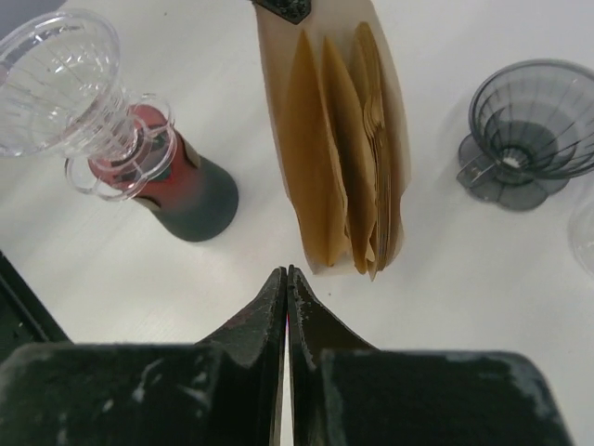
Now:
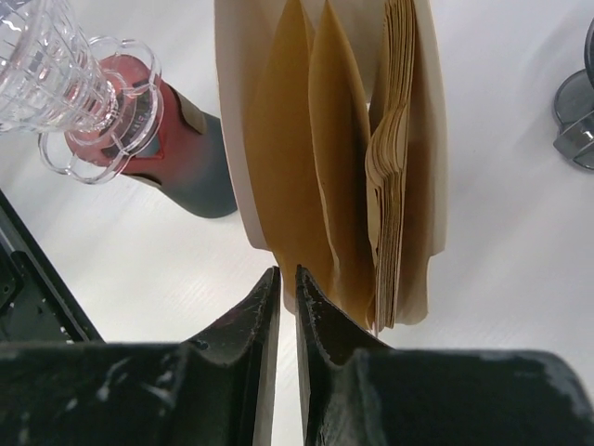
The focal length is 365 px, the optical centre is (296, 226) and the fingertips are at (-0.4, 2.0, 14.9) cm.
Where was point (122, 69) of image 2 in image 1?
[142, 115]
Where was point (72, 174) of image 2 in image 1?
[96, 192]
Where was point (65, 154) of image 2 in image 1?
[89, 177]
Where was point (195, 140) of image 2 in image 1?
[192, 173]
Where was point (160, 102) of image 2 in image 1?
[174, 140]
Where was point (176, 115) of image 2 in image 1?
[181, 152]
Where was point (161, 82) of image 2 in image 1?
[174, 126]
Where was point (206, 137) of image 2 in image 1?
[200, 171]
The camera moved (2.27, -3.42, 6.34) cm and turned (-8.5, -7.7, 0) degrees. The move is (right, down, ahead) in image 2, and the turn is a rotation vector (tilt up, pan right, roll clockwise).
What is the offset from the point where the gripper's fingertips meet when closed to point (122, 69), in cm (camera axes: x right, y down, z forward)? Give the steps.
Same point in image 1: (142, 115)
Lens distortion: small
With the camera's turn undone = (142, 115) rotated by (8.5, 7.7, 0) degrees = (190, 59)
Shift in x = 190 - 122 = 68 px
Pixels from centre = 190 - 296 = -106 px
Depth = (focal length · move right - pixels from centre · move ahead) / shift = (365 · 2.27 - (-106) · 6.34) / 68 = (828.55 - (-672.04)) / 68 = 1500.59 / 68 = 22.1 cm
Right of the camera ≈ -10.7 cm
Down from the camera ≈ -9.6 cm
From the fingertips = (right, down, depth) - fingertips = (-10.7, -9.6, 22.1) - (-0.4, 2.0, 14.9) = (-10.3, -11.6, 7.2) cm
Is that point where the fingertips would close? no
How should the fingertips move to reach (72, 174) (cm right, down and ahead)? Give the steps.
Same point in image 1: (96, 192)
Lens distortion: small
With the camera's turn undone = (96, 192) rotated by (8.5, 7.7, 0) degrees = (152, 140)
Shift in x = 152 - 72 = 80 px
Pixels from centre = 152 - 296 = -144 px
Depth = (focal length · move right - pixels from centre · move ahead) / shift = (365 · 2.27 - (-144) · 6.34) / 80 = (828.55 - (-912.96)) / 80 = 1741.51 / 80 = 21.8 cm
Right of the camera ≈ -13.6 cm
Down from the camera ≈ -3.1 cm
From the fingertips = (right, down, depth) - fingertips = (-13.6, -3.1, 21.8) - (-0.4, 2.0, 14.9) = (-13.2, -5.1, 6.9) cm
Is that point where the fingertips would close? no
